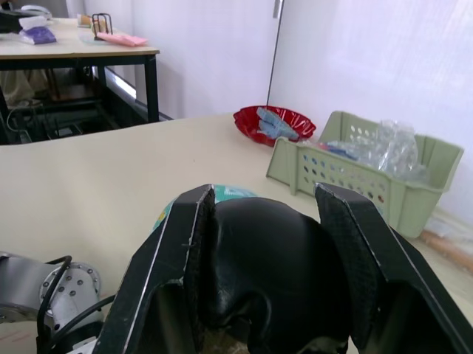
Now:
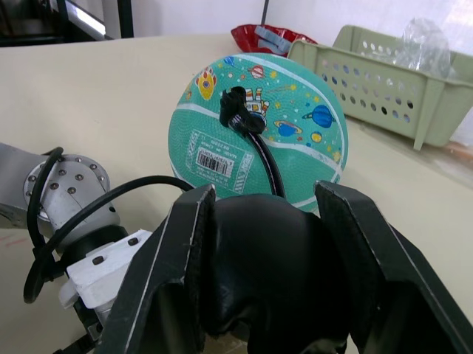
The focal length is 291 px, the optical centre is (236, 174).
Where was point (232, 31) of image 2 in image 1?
[234, 115]
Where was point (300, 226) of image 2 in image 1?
on the gripper
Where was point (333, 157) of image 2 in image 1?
hidden
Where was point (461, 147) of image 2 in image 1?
[436, 238]
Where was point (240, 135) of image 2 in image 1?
hidden
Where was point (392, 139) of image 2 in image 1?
hidden
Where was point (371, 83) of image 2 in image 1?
[345, 178]
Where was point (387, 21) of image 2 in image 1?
[375, 106]
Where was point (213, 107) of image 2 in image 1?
hidden
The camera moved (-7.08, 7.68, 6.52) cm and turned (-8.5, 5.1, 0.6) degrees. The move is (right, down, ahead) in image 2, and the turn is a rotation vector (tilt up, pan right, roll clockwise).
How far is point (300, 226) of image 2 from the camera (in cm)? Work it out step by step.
In image 1: it moves with the camera, so can't triangulate
Estimated depth ≈ 7.9 cm
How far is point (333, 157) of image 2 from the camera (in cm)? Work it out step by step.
In image 1: hidden, so can't triangulate
Estimated depth ≈ 24.4 cm
